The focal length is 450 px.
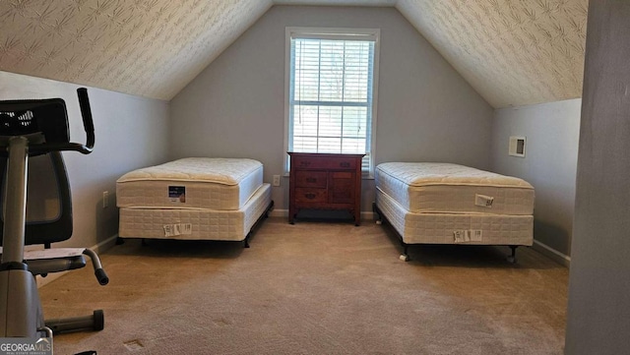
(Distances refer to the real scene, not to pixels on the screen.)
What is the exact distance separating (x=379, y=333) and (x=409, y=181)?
1.33 meters

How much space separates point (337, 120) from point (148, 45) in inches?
82.2

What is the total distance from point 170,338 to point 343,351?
2.35 feet

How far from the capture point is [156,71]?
3602mm

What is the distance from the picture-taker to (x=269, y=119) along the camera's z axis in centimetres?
459

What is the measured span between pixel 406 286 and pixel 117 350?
5.01ft

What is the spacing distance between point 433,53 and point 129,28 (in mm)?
2966

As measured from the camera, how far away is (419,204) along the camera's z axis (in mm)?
2953

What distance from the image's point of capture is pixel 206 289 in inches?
96.0

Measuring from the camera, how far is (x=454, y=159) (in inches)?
182

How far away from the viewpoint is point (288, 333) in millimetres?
1922

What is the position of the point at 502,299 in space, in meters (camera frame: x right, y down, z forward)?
(1.00, 0.65, 2.38)

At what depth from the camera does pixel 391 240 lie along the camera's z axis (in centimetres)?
368

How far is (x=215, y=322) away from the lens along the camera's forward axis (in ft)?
6.64

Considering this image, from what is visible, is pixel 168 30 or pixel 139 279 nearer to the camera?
pixel 139 279

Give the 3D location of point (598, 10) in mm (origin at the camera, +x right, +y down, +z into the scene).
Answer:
(675, -399, 1062)

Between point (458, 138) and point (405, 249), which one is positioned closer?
point (405, 249)

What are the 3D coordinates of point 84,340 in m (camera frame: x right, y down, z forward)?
(-0.94, 0.67, 1.82)

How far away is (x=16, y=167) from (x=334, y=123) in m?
3.54

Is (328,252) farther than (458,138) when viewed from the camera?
No

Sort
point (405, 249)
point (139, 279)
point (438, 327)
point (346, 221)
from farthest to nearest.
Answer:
1. point (346, 221)
2. point (405, 249)
3. point (139, 279)
4. point (438, 327)

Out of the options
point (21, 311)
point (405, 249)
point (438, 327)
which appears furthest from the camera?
point (405, 249)

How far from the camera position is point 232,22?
13.1 feet
